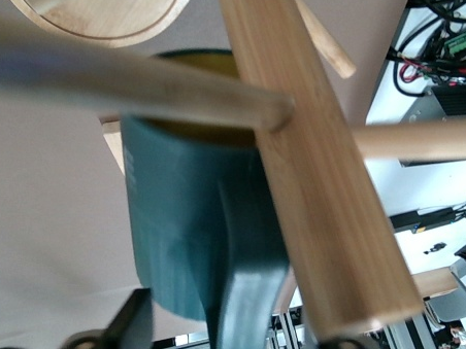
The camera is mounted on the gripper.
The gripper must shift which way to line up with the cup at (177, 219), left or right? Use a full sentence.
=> Measured against the claw, the cup at (177, 219) lies left.
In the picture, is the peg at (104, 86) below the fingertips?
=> No.
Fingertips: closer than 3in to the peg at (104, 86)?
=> No.
